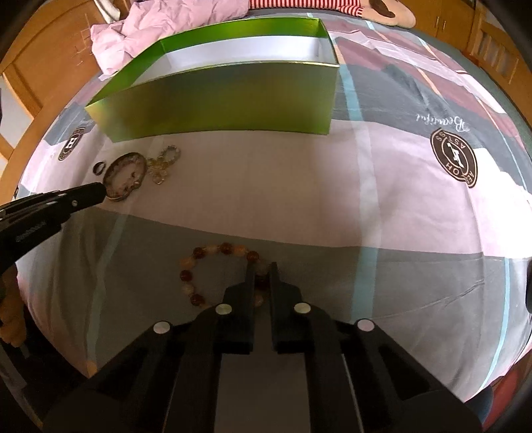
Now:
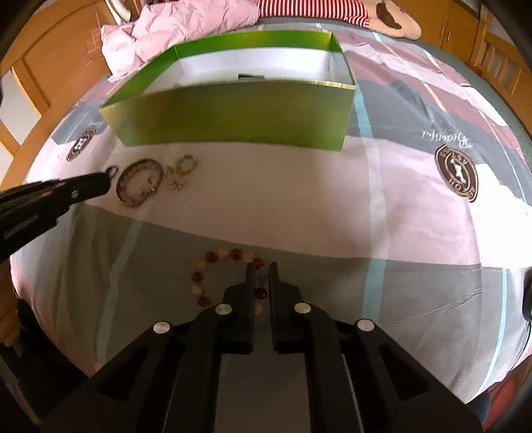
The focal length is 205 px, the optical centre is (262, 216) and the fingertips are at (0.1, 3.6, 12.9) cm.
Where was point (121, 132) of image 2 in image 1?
[109, 128]
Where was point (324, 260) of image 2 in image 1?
[311, 250]
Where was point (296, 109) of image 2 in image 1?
[278, 92]
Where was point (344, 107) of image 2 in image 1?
[327, 86]
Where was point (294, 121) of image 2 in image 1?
[276, 104]
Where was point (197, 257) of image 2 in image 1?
[185, 255]
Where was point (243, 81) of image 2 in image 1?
[225, 65]
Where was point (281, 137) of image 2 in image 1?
[265, 122]
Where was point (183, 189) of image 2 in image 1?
[166, 181]
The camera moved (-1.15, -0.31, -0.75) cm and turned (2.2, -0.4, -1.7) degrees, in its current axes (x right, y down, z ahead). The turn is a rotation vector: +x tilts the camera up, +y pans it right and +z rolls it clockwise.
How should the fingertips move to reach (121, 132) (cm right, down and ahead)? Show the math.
Same point in image 1: (109, 128)
Lens distortion: too large to triangulate
Depth by eye ≈ 19.7 cm
Right of the camera ≈ -17.8 cm
Down from the camera ≈ -10.6 cm
From the fingertips = (right, down, depth) - fingertips = (-17.8, -10.6, 19.7) - (0.1, 3.6, 12.9) = (-17.9, -14.2, 6.8) cm
If I closed now, would that point be between the fingertips? no
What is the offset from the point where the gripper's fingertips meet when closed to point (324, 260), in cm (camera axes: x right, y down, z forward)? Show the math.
Same point in image 1: (311, 250)
Lens distortion: too large to triangulate
Depth by eye ≈ 13.9 cm
Right of the camera ≈ 4.4 cm
Down from the camera ≈ 3.1 cm
From the fingertips = (right, down, depth) - fingertips = (4.4, 3.1, 13.9) - (0.1, 3.6, 12.9) = (4.3, -0.5, 1.0) cm
If I closed now, would that point be between the fingertips? maybe
